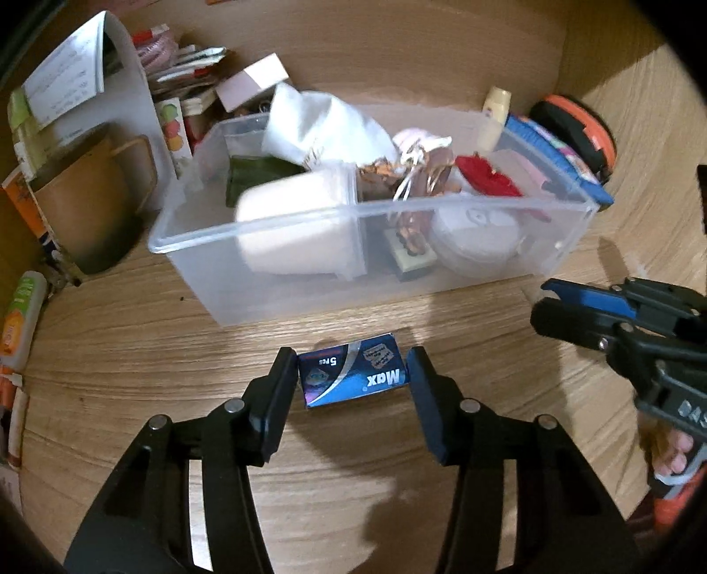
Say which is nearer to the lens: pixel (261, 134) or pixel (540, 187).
pixel (540, 187)
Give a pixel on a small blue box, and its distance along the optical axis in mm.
(354, 375), 116 millimeters
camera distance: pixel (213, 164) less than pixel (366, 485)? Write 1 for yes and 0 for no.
0
